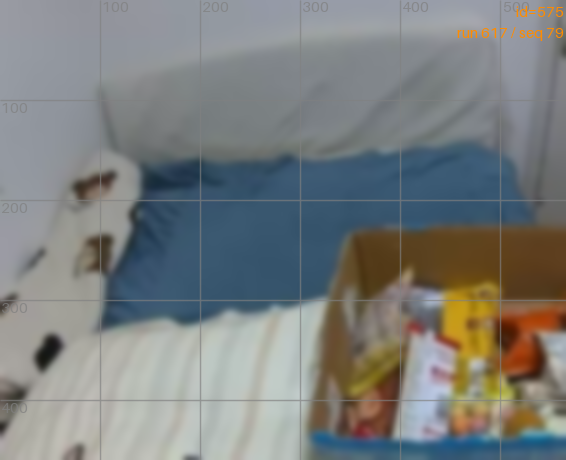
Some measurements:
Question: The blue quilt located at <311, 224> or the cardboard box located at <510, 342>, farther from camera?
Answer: The blue quilt.

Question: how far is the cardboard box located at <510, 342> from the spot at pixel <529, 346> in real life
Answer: 3.8 centimetres.

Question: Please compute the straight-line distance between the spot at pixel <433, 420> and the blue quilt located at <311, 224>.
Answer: 107.5 centimetres.

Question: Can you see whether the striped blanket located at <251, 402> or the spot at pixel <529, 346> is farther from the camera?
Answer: The striped blanket located at <251, 402>.

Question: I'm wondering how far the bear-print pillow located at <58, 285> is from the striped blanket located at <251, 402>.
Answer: 107.0 centimetres.

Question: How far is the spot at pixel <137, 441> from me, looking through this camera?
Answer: 47.6 centimetres.

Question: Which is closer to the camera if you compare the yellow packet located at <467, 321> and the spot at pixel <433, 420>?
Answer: The spot at pixel <433, 420>.

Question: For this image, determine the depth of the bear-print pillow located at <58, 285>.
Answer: 131.3 centimetres.

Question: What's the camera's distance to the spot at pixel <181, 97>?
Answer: 188.2 centimetres.

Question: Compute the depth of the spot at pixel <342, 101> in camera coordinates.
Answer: 180.9 centimetres.

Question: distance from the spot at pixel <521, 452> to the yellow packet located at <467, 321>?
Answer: 18.9 centimetres.

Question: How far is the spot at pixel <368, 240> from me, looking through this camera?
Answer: 53.1 centimetres.

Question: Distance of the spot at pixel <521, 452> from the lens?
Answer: 28.6 centimetres.

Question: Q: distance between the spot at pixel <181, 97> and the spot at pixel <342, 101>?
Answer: 67.8 centimetres.

